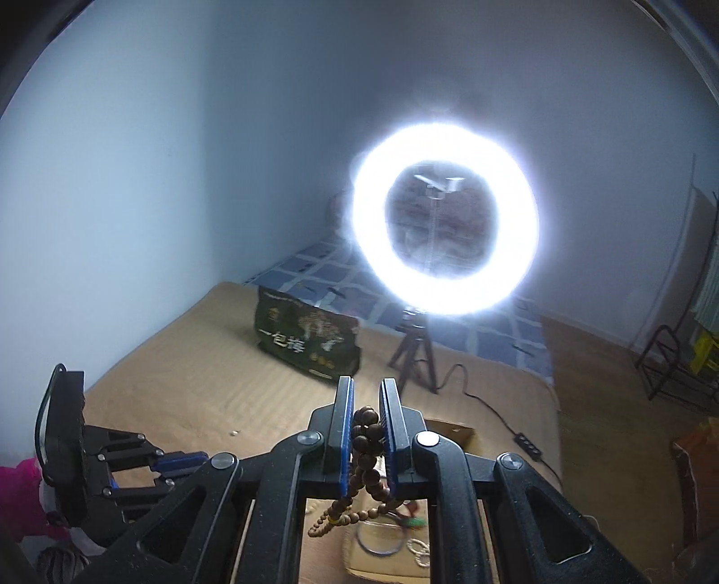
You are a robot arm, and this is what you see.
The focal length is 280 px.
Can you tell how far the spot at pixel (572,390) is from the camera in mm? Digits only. 1020
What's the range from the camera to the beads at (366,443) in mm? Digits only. 97
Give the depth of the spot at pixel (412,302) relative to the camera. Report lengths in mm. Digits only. 431
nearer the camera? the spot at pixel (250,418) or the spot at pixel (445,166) spot at pixel (445,166)
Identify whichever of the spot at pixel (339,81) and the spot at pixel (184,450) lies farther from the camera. spot at pixel (339,81)
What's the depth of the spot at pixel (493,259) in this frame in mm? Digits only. 327
